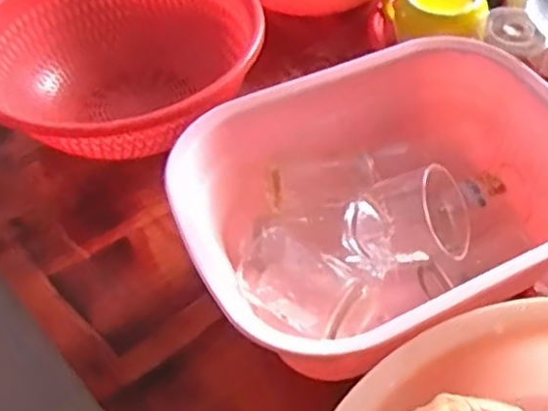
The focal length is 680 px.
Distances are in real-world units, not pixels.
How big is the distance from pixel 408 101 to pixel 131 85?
0.312m

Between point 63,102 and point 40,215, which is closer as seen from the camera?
point 40,215

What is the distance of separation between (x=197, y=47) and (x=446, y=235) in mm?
356

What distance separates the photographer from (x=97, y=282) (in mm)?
599

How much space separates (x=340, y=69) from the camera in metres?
0.557

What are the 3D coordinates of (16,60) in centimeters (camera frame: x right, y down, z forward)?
(-24.4, -14.2, 70.6)

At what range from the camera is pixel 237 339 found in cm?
52.6

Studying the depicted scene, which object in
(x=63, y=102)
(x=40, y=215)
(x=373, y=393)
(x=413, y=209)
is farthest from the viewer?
(x=63, y=102)

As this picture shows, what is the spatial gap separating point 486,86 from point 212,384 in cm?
32.8

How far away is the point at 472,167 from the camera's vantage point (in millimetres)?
567

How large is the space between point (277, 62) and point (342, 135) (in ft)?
0.662

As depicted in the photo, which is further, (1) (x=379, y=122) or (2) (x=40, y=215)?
(2) (x=40, y=215)

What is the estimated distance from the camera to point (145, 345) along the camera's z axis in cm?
54.5

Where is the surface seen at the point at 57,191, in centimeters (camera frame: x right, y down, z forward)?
(-19.5, -1.3, 66.6)

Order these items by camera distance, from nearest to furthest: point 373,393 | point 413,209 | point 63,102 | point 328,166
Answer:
point 373,393
point 413,209
point 328,166
point 63,102

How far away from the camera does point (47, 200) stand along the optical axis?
0.662 metres

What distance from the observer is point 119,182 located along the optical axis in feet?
2.181

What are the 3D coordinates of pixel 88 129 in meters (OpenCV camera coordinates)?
(-0.143, -0.061, 0.566)

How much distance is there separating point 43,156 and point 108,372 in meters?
0.255

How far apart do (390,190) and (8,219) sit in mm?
354

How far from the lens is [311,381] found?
494 mm

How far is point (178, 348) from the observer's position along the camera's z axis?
1.759ft
